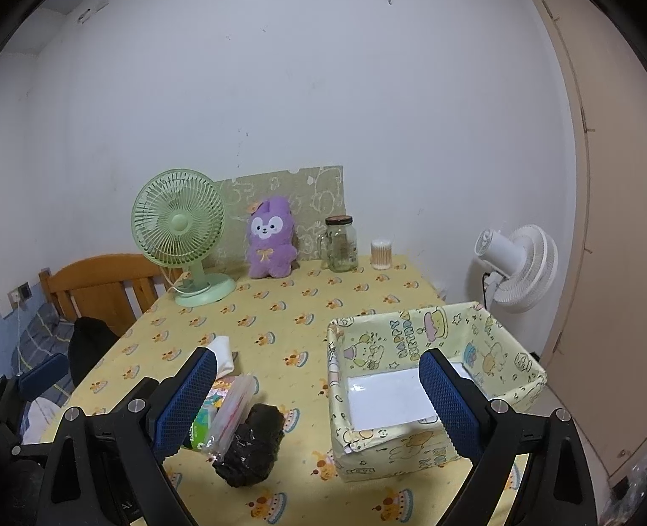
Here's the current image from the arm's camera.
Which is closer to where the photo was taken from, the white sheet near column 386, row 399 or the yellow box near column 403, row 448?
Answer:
the yellow box
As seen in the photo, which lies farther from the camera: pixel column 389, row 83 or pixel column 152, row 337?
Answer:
pixel column 389, row 83
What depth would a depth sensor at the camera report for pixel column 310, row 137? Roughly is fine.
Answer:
0.69m
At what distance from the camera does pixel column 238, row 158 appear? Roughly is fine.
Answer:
0.69m
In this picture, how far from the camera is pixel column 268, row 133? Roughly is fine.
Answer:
0.68m
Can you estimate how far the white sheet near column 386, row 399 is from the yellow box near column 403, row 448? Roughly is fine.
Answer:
0.12m
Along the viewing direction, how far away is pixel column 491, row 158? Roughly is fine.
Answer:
0.70m
